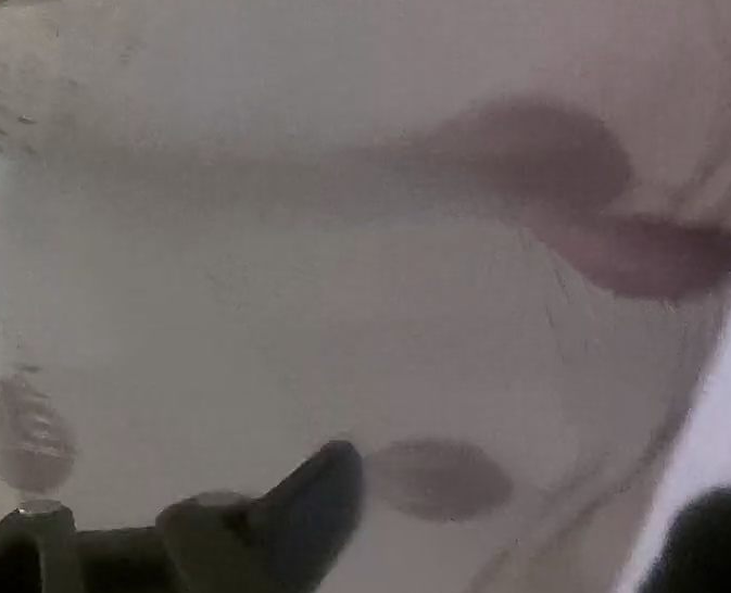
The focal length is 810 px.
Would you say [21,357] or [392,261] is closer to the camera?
[392,261]

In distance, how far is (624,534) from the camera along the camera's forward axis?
15.67 inches

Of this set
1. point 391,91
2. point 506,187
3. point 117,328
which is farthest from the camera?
point 117,328

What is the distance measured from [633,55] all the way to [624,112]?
0.81 inches

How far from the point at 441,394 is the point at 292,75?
172 mm

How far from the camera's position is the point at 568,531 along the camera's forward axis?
40.3cm

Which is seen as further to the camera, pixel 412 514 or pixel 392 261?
pixel 412 514

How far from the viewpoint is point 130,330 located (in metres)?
0.39

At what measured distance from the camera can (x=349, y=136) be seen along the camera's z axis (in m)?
0.28

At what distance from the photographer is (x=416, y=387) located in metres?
0.38

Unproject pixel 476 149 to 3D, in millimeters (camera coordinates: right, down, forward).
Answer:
(38, -52, 282)

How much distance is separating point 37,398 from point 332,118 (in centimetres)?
24.5

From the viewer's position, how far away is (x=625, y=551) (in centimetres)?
40.3

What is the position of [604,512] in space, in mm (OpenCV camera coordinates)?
(119, 112, 393)

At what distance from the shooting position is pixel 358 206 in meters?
0.34

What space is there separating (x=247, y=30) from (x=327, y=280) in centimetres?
12.8

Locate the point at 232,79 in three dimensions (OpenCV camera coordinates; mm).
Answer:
(-47, -72, 269)

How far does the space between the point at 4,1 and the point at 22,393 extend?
0.22 meters

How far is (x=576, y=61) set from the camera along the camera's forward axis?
0.847ft

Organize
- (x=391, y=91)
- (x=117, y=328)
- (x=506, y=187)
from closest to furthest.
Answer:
(x=391, y=91) < (x=506, y=187) < (x=117, y=328)

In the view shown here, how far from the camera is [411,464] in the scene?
1.305 ft

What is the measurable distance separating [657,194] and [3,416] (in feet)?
1.18

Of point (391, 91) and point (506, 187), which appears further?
point (506, 187)
